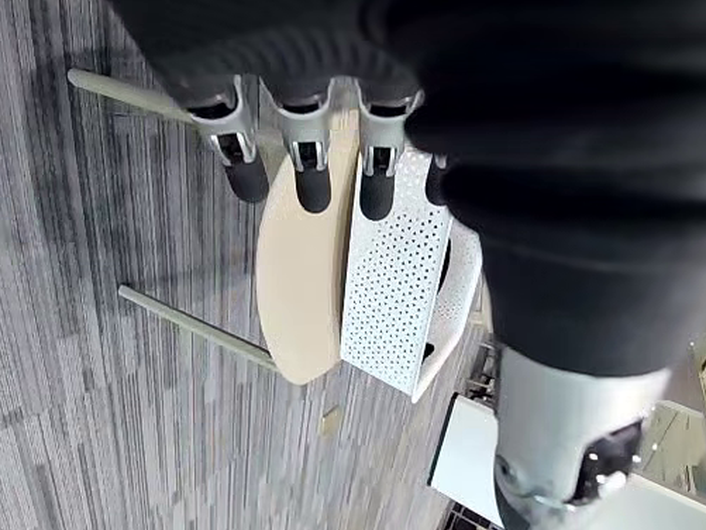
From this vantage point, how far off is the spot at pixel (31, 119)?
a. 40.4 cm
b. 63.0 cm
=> b
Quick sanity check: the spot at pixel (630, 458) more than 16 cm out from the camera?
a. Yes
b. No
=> b
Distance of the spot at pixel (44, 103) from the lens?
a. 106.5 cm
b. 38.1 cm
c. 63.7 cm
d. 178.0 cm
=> c
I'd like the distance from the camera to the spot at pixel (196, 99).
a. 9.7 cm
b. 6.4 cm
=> a
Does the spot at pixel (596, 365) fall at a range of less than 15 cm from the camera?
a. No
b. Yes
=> b
